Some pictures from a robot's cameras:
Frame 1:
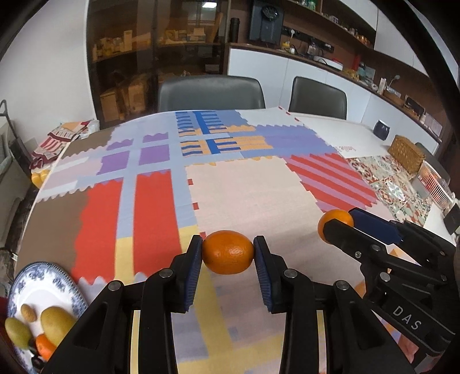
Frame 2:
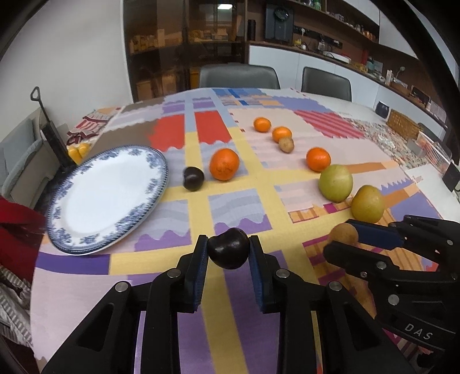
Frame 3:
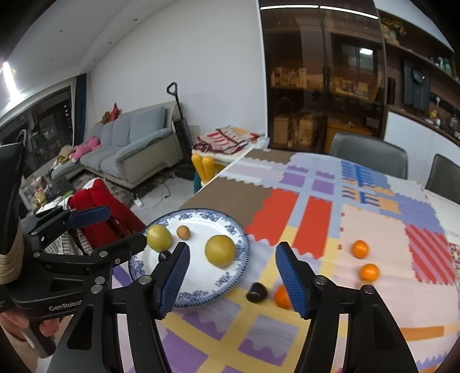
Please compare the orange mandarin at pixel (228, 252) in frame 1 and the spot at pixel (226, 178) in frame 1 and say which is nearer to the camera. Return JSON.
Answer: {"value": "orange mandarin at pixel (228, 252) in frame 1"}
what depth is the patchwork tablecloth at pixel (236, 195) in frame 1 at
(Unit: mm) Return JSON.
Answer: {"value_mm": 260}
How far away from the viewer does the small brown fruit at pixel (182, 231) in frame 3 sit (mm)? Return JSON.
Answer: {"value_mm": 312}
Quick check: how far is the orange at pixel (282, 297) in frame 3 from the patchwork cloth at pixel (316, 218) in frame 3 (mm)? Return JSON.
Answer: {"value_mm": 208}
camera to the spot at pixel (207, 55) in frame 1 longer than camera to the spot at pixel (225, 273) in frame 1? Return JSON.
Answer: {"value": true}
